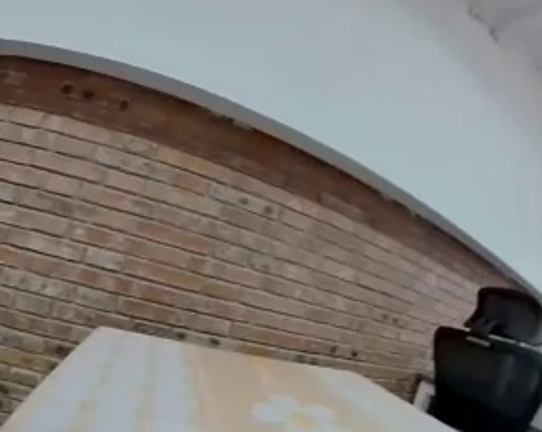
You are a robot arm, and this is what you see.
pixel column 268, row 366 depth	667 mm.
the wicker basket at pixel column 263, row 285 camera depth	Can't see any wicker basket.
tablecloth position in the image	column 182, row 414
brick wall pixel	column 69, row 203
